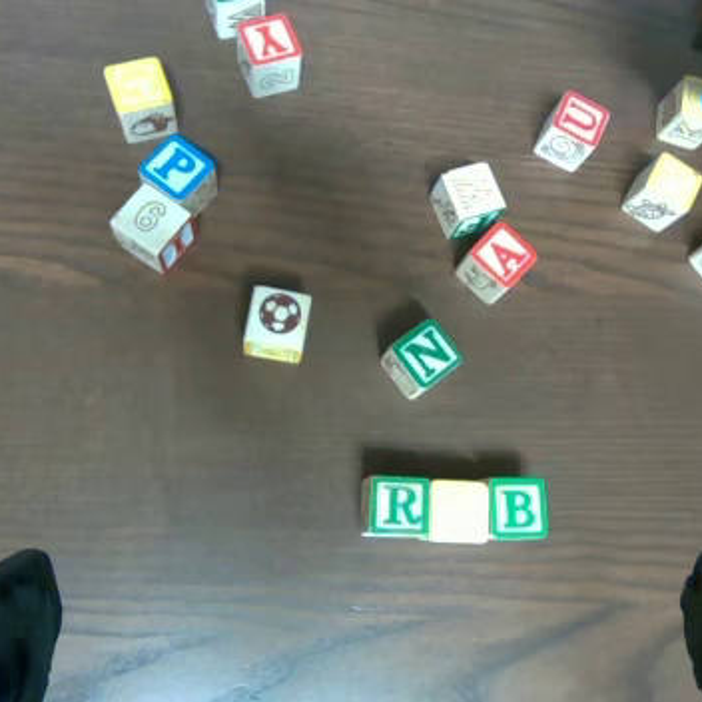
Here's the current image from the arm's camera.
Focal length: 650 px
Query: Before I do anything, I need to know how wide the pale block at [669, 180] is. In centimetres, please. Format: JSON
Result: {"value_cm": 3.7}
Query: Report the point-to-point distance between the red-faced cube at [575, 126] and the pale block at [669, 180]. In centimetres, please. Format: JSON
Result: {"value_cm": 6.5}
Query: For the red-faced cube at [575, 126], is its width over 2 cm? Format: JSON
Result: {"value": true}
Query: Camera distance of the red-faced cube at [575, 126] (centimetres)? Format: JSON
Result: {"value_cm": 38.8}
